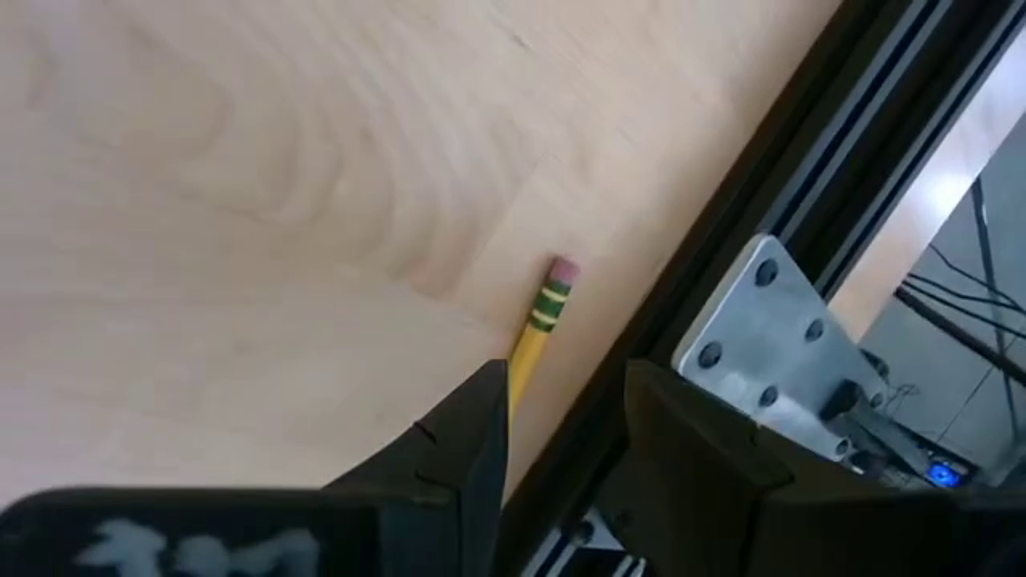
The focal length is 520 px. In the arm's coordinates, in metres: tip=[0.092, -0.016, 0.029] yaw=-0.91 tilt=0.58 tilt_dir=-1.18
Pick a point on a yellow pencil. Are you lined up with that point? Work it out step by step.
Yellow pencil: pixel (553, 294)
Where the gripper would land: (478, 301)
Gap right in the image ≈ 0.022 m
Gap up in the image ≈ -0.003 m
Image right, in the arm's axes = (cos(yaw), sin(yaw)) = (cos(-0.91), sin(-0.91)) = (0.614, -0.790)
Image up, in the arm's axes = (-sin(yaw), cos(yaw)) = (0.790, 0.614)
Move = gap right * image right + gap up * image up = 0.022 * (0.614, -0.790) + (-0.003) * (0.790, 0.614) = (0.011, -0.019) m
Goal = tip + move = (0.092, -0.016) + (0.011, -0.019) = (0.103, -0.035) m
Length of the move = sqrt(0.011^2 + (-0.019)^2) = 0.022 m
Lined up (within 0.02 m)? 0.022 >= 0.02, so no
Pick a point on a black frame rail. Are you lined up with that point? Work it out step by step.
Black frame rail: pixel (895, 66)
Where the gripper would land: (478, 301)
Gap right in the image ≈ 0.152 m
Gap up in the image ≈ 0.052 m
Image right, in the arm's axes = (cos(yaw), sin(yaw)) = (cos(-0.91), sin(-0.91)) = (0.614, -0.790)
Image up, in the arm's axes = (-sin(yaw), cos(yaw)) = (0.790, 0.614)
Move = gap right * image right + gap up * image up = 0.152 * (0.614, -0.790) + 0.052 * (0.790, 0.614) = (0.134, -0.088) m
Goal = tip + move = (0.092, -0.016) + (0.134, -0.088) = (0.226, -0.104) m
Length of the move = sqrt(0.134^2 + (-0.088)^2) = 0.160 m
Lined up (within 0.02 m)? 0.160 >= 0.02, so no
